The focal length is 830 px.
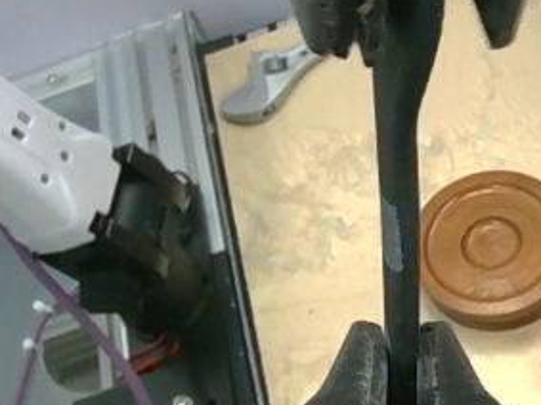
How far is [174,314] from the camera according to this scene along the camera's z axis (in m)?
0.580

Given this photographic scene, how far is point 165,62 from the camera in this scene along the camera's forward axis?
76.9 centimetres

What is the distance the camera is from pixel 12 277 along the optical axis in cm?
69.6

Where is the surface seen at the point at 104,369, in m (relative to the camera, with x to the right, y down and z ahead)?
(-0.115, 0.119, 0.611)

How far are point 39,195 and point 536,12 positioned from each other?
42.3cm

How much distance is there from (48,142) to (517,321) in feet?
0.980

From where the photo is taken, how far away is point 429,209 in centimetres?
56.0

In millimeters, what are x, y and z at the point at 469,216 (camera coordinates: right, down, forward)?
(134, 10, 548)

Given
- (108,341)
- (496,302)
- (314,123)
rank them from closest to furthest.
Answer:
(496,302) → (108,341) → (314,123)

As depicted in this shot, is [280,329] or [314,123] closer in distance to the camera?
[280,329]

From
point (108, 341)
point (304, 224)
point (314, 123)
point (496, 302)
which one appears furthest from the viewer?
point (314, 123)

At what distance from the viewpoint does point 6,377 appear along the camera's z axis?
644 millimetres

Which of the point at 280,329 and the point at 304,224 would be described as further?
the point at 304,224

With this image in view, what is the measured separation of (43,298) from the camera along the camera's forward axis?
673 millimetres

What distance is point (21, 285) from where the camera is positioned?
68.8 cm

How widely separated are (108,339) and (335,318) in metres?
0.151

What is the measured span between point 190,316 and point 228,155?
0.157 metres

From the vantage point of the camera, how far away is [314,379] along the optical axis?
56.1cm

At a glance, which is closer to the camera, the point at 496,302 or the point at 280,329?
the point at 496,302

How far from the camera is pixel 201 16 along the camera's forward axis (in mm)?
797

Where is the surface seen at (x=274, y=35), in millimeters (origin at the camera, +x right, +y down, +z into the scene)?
(6, -147, 756)

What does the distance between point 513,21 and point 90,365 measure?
56.4 cm

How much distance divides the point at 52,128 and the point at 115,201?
5.3cm
